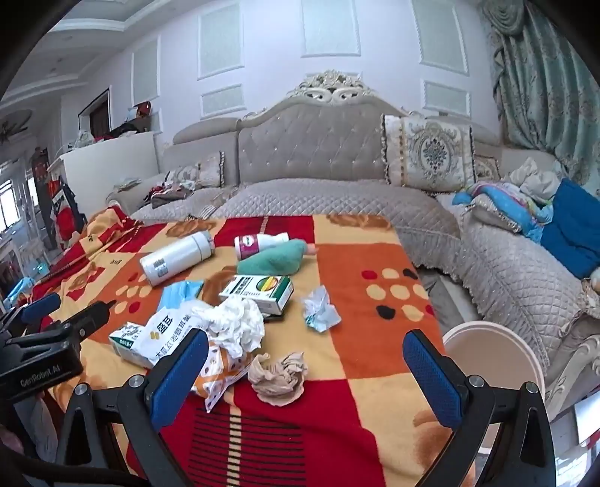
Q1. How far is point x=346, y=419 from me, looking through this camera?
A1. 201 mm.

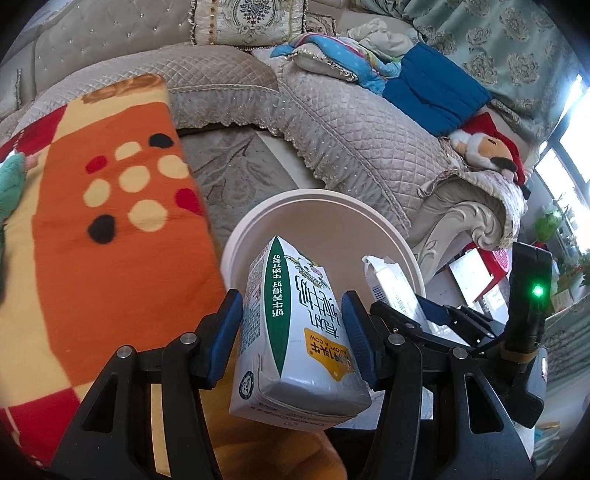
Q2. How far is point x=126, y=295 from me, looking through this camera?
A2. 117 mm.

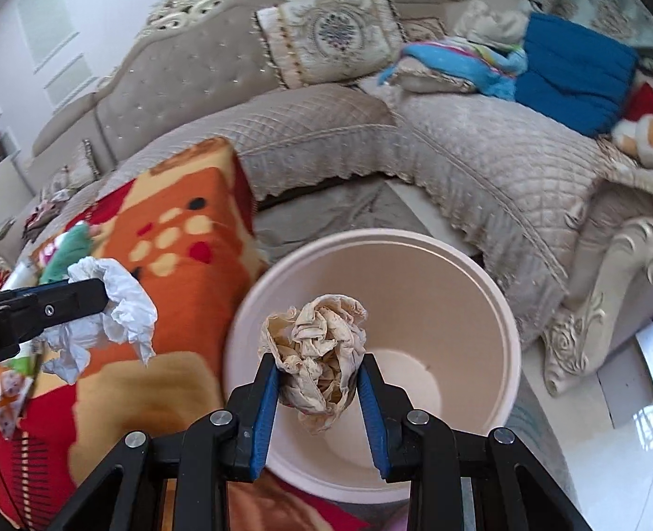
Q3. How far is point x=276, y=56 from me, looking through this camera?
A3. 1140 mm.

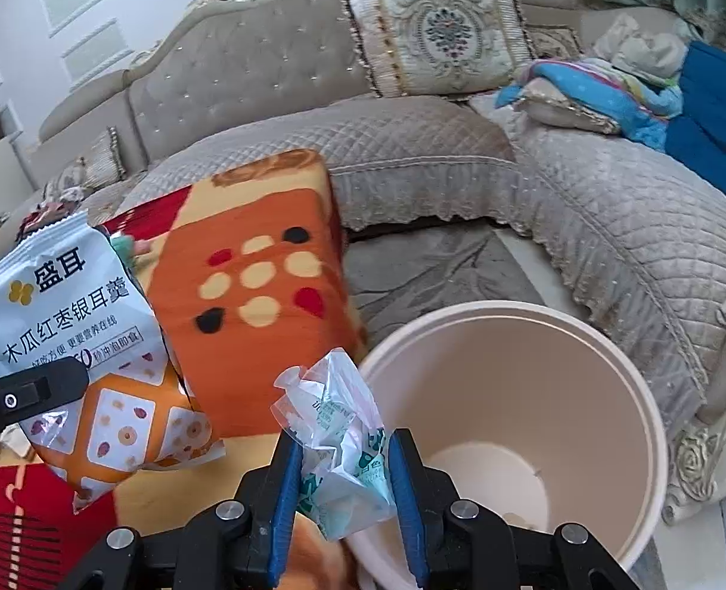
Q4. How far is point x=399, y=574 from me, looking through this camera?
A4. 178 mm.

